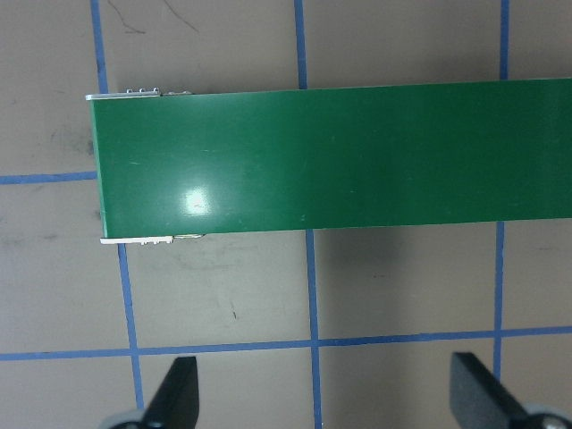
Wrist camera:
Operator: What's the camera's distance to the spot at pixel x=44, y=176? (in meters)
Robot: roughly 0.516 m
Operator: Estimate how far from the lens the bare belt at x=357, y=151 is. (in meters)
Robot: roughly 0.441 m
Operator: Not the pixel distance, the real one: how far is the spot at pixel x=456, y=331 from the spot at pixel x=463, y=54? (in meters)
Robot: roughly 0.347 m
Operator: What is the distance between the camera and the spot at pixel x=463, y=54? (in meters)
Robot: roughly 0.491 m
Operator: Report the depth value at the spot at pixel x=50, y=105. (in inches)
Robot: roughly 19.8 in
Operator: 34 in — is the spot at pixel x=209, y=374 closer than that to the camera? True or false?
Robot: true
